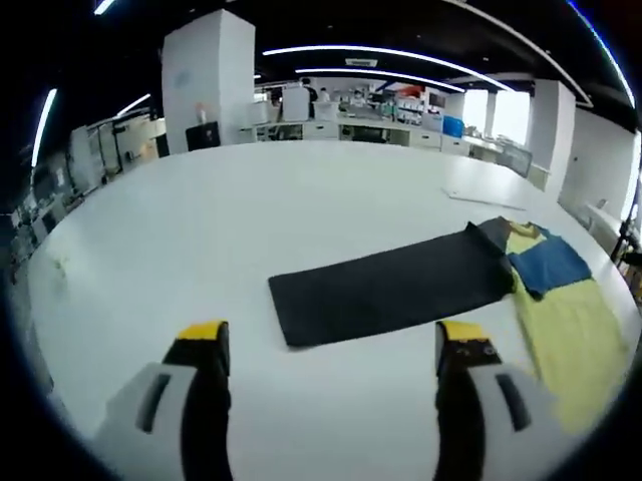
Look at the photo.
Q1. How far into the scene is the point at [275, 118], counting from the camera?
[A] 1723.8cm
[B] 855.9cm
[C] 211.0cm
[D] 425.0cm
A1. C

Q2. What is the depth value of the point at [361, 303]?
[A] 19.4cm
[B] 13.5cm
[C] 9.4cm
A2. A

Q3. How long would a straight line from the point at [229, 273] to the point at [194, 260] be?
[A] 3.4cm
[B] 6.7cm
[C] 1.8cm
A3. B

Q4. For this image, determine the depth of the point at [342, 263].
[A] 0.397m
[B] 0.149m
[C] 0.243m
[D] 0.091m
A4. C

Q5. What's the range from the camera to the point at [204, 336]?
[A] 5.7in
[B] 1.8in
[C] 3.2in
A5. C

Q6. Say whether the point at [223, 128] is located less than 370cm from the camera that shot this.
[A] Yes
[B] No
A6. A

